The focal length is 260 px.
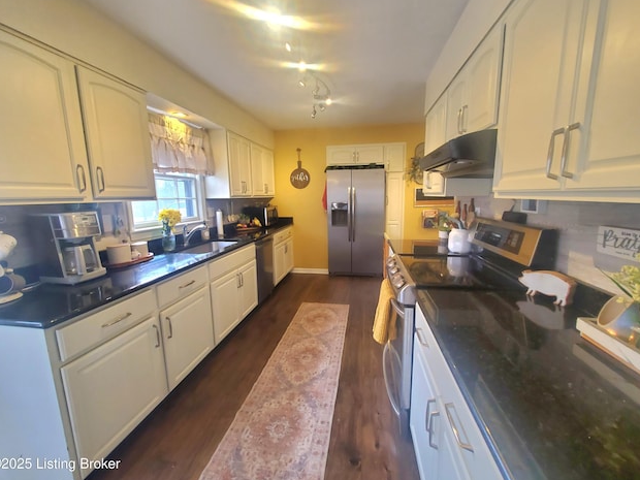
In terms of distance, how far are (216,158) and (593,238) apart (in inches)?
121

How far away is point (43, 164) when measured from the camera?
1269 mm

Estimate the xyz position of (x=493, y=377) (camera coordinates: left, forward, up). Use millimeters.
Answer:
(-460, 695, -362)

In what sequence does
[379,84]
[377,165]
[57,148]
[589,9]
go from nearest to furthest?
1. [589,9]
2. [57,148]
3. [379,84]
4. [377,165]

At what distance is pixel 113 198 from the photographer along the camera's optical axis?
1.61 metres

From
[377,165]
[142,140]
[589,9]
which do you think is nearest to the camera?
[589,9]

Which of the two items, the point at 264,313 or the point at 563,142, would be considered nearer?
the point at 563,142

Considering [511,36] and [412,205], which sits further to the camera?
[412,205]

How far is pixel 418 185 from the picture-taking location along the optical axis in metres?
4.07

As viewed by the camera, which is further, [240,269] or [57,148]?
[240,269]

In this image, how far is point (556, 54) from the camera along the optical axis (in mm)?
835

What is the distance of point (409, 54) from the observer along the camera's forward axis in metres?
2.00

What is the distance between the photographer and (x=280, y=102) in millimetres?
3003

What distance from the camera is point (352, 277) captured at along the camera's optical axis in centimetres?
431

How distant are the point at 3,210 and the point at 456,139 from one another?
2283 millimetres

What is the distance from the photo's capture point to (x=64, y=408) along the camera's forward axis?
3.66 feet

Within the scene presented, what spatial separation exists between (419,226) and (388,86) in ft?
7.39

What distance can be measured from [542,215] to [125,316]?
2.21 m

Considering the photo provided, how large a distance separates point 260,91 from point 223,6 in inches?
47.4

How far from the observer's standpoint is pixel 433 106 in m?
2.30

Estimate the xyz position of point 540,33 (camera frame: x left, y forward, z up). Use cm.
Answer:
(-77, 91, 72)

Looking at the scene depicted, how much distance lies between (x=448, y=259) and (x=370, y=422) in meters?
1.19

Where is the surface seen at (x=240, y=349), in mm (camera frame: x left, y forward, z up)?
(715, 2356, -979)
